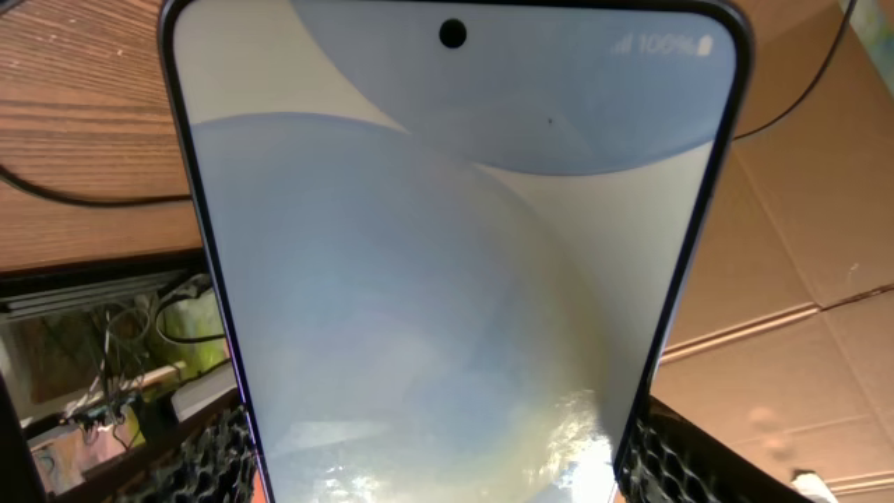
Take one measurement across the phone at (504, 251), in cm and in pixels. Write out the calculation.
Actual size: about 7.5 cm
Edges: (207, 251), (693, 251)
Size in pixels = 693 - 207 = 486 px
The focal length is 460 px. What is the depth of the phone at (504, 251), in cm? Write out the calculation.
Depth = focal length * actual size / size in pixels = 460 * 7.5 / 486 = 7.1 cm
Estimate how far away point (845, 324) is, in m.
0.747
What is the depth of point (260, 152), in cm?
6.4
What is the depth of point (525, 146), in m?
0.063
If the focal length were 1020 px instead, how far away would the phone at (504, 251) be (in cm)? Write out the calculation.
Depth = focal length * actual size / size in pixels = 1020 * 7.5 / 486 = 15.7 cm
